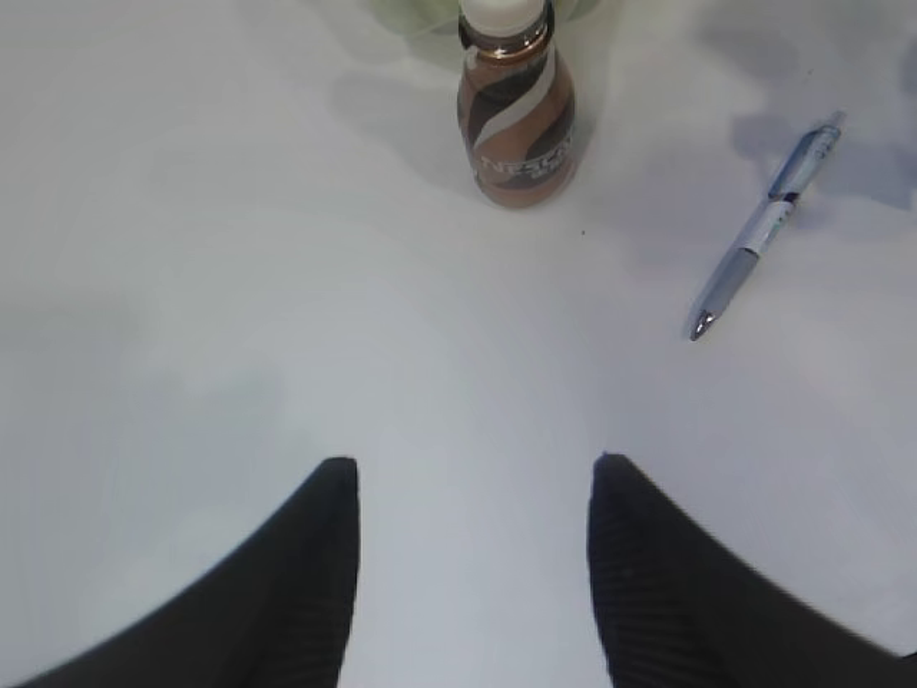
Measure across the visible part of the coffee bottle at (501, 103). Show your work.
True span ~ 5.3 cm
Edge pixels: (459, 103), (573, 103)
Apparent span = 573 - 459 = 114 px
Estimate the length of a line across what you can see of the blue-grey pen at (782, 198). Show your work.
True span ~ 15.0 cm
Edge pixels: (695, 340), (836, 112)
Apparent span = sqrt((836 - 695)**2 + (340 - 112)**2) = 268 px
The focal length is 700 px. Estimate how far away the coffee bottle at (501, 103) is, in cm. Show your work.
Distance = focal length * true span / apparent span = 700 * 5.3 / 114 = 32.5 cm
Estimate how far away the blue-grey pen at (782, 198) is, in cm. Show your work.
Distance = focal length * true span / apparent span = 700 * 15.0 / 268 = 39.2 cm
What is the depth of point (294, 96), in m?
0.439
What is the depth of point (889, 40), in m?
0.396
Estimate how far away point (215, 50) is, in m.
0.454
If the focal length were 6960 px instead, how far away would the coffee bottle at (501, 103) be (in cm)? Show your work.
Distance = focal length * true span / apparent span = 6960 * 5.3 / 114 = 323.6 cm
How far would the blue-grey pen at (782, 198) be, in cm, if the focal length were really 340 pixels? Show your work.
Distance = focal length * true span / apparent span = 340 * 15.0 / 268 = 19.0 cm
